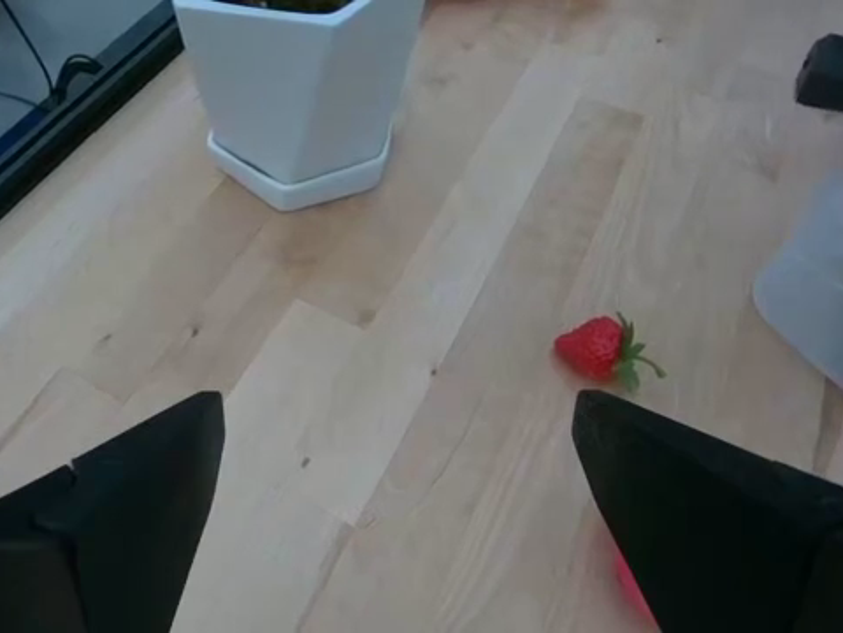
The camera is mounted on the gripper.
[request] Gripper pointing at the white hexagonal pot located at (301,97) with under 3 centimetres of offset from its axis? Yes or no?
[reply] no
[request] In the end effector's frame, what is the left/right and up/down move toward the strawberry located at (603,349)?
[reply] right by 12.0 centimetres, down by 5.9 centimetres
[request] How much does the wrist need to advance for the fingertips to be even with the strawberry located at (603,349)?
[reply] 17.7 centimetres
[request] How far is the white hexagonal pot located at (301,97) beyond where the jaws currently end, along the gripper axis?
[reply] 22.0 centimetres
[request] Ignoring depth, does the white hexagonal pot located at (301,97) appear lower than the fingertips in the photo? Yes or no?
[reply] no
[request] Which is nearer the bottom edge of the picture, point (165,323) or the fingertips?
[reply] the fingertips
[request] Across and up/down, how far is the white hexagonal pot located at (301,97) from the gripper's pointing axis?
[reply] left by 3.7 centimetres, up by 6.4 centimetres
